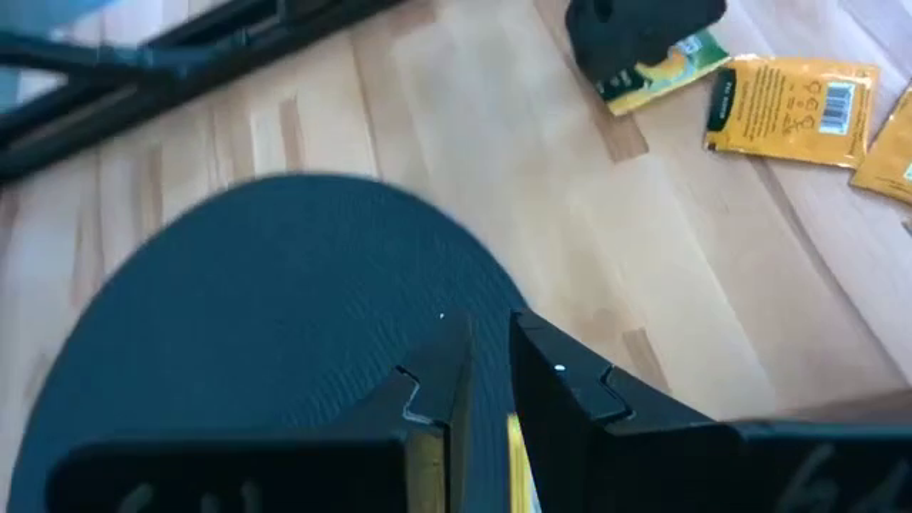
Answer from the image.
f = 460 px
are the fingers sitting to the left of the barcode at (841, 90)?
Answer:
yes
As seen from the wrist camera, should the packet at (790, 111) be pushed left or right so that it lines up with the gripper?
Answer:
left
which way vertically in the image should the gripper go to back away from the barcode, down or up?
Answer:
down
